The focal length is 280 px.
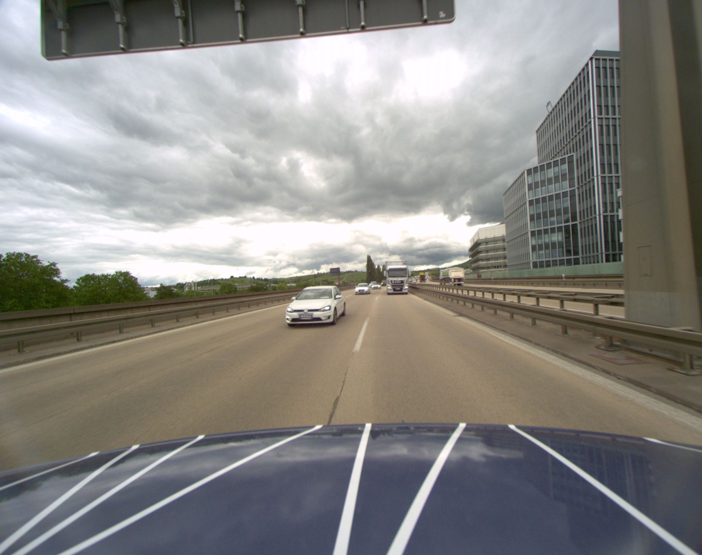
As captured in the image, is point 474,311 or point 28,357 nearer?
point 28,357

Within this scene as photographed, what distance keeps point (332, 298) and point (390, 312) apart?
4370mm

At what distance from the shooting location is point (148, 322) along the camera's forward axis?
1081cm

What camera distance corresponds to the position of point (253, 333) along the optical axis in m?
9.98

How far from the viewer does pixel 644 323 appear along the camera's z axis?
4320 millimetres

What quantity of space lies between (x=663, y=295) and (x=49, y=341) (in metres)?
13.2

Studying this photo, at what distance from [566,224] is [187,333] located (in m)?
84.2

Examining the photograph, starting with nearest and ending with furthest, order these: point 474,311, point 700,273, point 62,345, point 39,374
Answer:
point 700,273, point 39,374, point 62,345, point 474,311

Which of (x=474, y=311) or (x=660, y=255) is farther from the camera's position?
(x=474, y=311)

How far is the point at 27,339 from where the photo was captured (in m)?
7.36

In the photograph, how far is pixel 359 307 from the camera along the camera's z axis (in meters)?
17.7

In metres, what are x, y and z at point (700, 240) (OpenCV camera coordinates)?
(5.43, -0.57, 3.98)

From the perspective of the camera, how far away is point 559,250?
68440mm

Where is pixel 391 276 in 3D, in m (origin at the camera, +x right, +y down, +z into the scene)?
(4.96, -0.11, 32.54)

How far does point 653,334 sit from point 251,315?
15577mm

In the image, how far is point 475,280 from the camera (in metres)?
57.8

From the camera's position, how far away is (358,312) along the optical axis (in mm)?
15044

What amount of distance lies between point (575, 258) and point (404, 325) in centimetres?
7802

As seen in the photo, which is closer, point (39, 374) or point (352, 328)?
point (39, 374)

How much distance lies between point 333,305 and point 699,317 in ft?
29.0

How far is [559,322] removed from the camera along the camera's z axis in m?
5.80

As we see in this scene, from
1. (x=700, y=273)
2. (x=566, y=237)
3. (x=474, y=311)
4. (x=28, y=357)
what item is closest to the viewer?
(x=700, y=273)

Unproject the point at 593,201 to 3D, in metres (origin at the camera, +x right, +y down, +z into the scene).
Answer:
(54.23, -16.91, 58.94)
